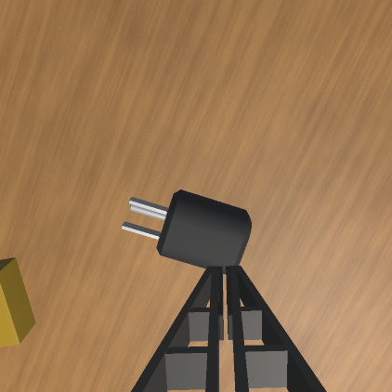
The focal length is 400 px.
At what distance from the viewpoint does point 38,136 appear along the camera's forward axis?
201mm

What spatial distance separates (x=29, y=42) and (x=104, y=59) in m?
0.03

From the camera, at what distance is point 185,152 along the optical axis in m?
0.20

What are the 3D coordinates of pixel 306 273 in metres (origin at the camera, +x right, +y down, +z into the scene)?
(0.060, 0.042, 0.216)

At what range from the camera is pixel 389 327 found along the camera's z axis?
0.731ft

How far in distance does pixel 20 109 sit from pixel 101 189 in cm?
5.3

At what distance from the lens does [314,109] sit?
19.3 cm

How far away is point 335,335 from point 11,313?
17.2 cm

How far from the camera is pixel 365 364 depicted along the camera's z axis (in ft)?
0.75

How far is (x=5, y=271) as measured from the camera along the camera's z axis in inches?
8.09

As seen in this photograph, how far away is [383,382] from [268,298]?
0.09 meters

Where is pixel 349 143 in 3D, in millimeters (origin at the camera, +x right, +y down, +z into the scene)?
(77, -26, 197)

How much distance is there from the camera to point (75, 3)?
185mm

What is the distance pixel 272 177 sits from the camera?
0.665 ft

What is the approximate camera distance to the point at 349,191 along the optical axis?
20.3 centimetres

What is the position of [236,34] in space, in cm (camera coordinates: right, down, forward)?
(1.9, -7.5, 18.6)
